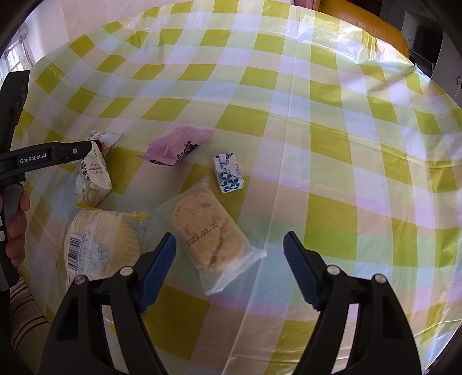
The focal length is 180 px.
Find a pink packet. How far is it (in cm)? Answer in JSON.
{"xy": [179, 145], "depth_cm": 14.7}
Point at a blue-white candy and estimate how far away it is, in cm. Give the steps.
Location: (227, 172)
Edge pixels: (215, 176), (240, 169)
Size in the image = sqrt((240 - 215)**2 + (176 - 169)**2) = 26 px
True size ~ 2.2 cm
Distance = focal length * true size / size in the image = 180 * 2.2 / 26 = 15.2 cm
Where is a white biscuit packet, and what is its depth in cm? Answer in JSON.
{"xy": [94, 179], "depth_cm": 12.6}
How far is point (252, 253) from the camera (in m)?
0.12
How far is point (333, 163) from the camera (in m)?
0.17
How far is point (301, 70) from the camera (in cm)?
24.6
